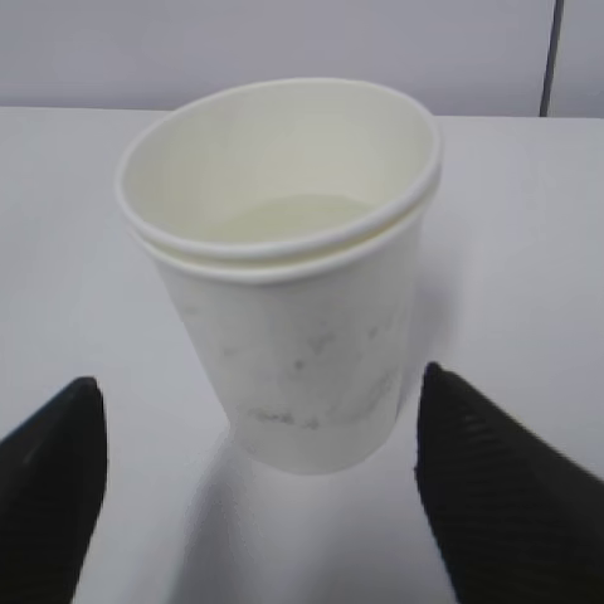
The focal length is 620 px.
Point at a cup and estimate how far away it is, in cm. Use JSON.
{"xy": [283, 271], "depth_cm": 11.6}
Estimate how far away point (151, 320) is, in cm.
23.5
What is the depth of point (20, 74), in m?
0.414
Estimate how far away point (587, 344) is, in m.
0.196
